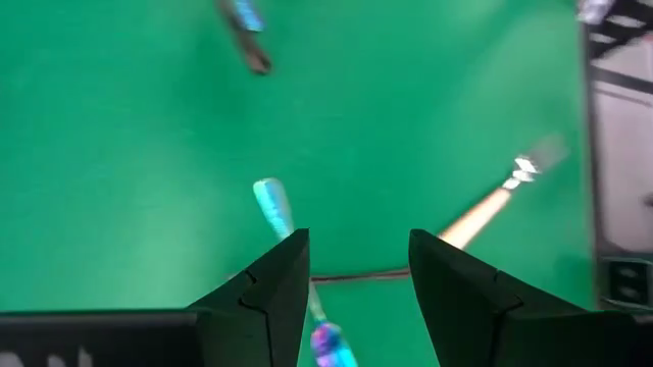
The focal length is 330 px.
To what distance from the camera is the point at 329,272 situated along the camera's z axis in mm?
267

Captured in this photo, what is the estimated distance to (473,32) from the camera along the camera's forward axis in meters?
0.350

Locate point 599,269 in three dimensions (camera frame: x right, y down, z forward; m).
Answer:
(0.273, 0.084, 0.331)

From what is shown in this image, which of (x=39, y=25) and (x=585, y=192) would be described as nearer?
(x=39, y=25)

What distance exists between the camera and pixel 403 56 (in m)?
0.322

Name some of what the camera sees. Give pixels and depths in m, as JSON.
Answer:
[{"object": "thin dark fork", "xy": [390, 274], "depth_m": 0.279}, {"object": "blue-iridescent fork", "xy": [273, 208], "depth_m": 0.265}]

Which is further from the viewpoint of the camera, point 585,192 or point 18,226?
point 585,192

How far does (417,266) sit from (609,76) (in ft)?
1.493

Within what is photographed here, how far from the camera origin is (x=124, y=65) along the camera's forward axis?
257mm

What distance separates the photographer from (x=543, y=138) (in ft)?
1.140

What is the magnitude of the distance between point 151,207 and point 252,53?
15.1 cm

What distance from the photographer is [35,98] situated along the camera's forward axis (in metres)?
0.237

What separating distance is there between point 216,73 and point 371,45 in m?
0.146

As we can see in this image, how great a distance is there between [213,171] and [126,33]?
0.132 metres

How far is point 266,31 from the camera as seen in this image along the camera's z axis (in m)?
0.291

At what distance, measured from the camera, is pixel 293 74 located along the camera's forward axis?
0.951 ft

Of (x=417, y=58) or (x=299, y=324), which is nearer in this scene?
(x=299, y=324)

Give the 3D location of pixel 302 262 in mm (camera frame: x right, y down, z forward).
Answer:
(-7, 20, 86)
